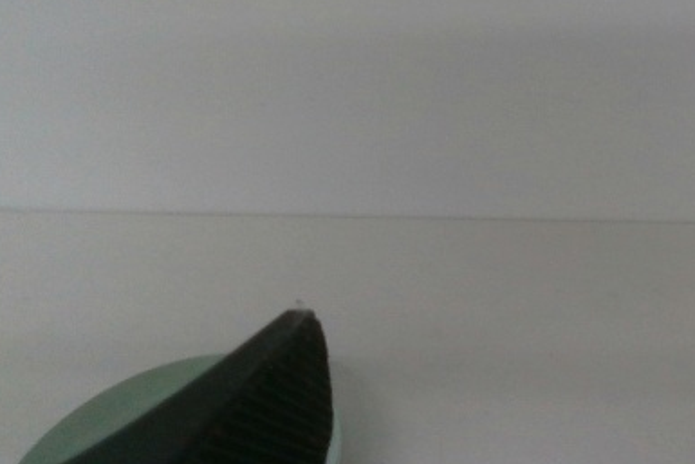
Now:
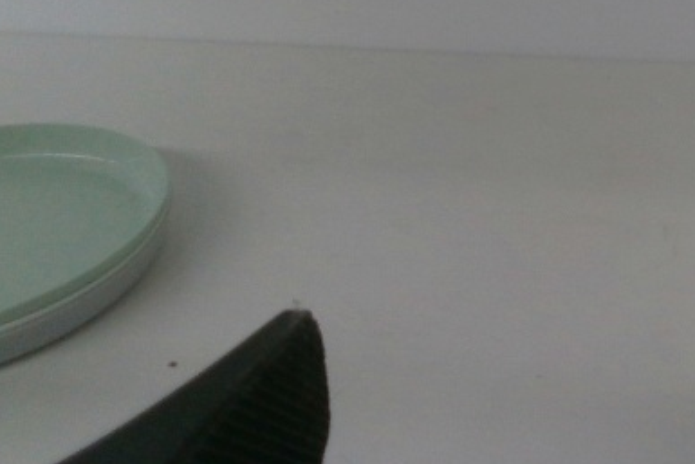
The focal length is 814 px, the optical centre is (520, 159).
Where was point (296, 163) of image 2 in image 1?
[449, 378]
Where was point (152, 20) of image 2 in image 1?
[309, 202]
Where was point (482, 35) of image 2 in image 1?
[606, 207]
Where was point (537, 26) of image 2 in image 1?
[657, 198]
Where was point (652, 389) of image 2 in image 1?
out of view
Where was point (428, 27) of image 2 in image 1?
[555, 202]
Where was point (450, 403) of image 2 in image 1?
out of view
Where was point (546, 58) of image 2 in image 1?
[667, 227]
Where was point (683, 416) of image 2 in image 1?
out of view
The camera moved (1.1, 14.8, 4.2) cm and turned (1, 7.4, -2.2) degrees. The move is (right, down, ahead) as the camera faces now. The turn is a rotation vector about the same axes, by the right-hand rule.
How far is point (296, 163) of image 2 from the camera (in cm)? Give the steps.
Same point in image 1: (449, 378)
Lens distortion: small
Without the rotation = (449, 378) rotated by (-1, -7.4, 2.2) degrees = (332, 393)
Shift in y = 393 - 163 = 230 px
Pixels from centre = 393 - 159 = 234 px
Depth = (focal length * move down - pixels from centre * move ahead) / shift = (814 * 14.8 - 234 * 4.2) / 230 = (12047.2 - 982.8) / 230 = 11064.4 / 230 = 48.1 cm
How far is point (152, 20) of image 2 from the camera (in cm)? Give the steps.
Same point in image 1: (309, 202)
Lens distortion: small
Without the rotation = (309, 202) rotated by (-1, -7.4, 2.2) degrees = (190, 208)
Shift in y = 208 - 20 = 188 px
Pixels from centre = 208 - 159 = 49 px
Depth = (focal length * move down - pixels from centre * move ahead) / shift = (814 * 14.8 - 49 * 4.2) / 188 = (12047.2 - 205.8) / 188 = 11841.4 / 188 = 63.0 cm
